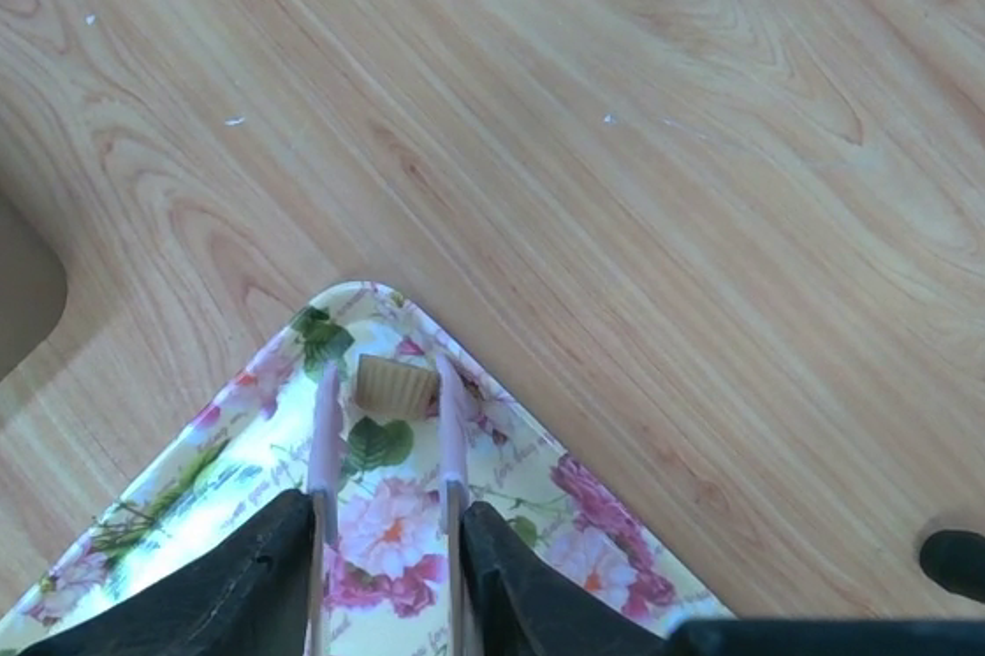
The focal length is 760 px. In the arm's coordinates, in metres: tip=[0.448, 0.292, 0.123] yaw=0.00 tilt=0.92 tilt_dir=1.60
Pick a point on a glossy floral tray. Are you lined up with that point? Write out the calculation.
Glossy floral tray: pixel (238, 456)
Where the gripper would land if lowered straight down: (412, 486)
Offset right in the picture ≈ -0.059 m
Offset up in the picture ≈ 0.010 m
Picture right, in the arm's axes = (cos(yaw), sin(yaw)) = (cos(0.00), sin(0.00)) = (1.000, 0.000)
Picture up, in the arm's axes = (-sin(yaw), cos(yaw)) = (0.000, 1.000)
Move = offset right × picture right + offset up × picture up = -0.059 × (1.000, 0.000) + 0.010 × (0.000, 1.000) = (-0.059, 0.010) m
New position = tip + move = (0.448, 0.292) + (-0.059, 0.010) = (0.389, 0.302) m
Distance to move = √((-0.059)² + 0.010²) = 0.060 m
Lined up (within 0.02 m)? 0.060 ≥ 0.02, so no
